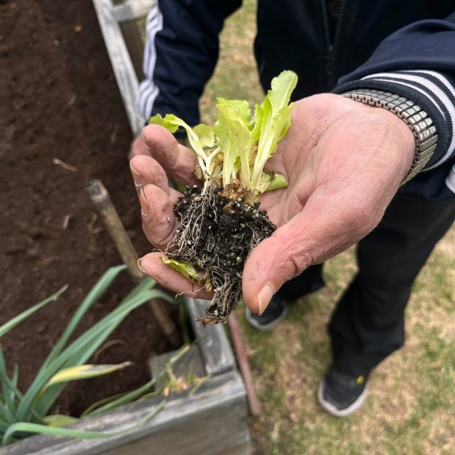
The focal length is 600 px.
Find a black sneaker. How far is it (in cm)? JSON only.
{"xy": [342, 393], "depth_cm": 127.0}
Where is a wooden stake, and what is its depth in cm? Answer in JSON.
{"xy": [128, 253], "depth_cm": 97.4}
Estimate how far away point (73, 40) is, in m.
1.560
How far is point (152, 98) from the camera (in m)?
1.099
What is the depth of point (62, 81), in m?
1.453
